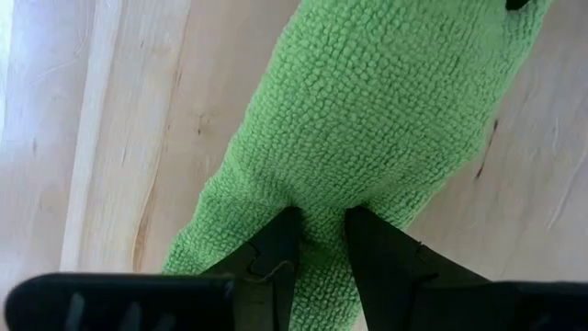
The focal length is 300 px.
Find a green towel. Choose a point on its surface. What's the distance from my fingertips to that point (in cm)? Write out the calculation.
Where the fingertips would meet: at (324, 220), depth ≈ 11.0 cm
Green towel: at (390, 72), depth ≈ 8.7 cm
Forward = object depth − fingertip depth = 8.7 − 11.0 = -2.3 cm
Right of the fingertips ≈ 1.7 cm
Down from the fingertips ≈ -4.7 cm
Straight-line distance = √(forward² + right² + down²) = √((-2.3)² + 1.7² + (-4.7)²) = 5.5 cm
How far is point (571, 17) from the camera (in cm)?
7.9
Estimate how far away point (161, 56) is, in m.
0.113
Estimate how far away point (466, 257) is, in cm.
9.5
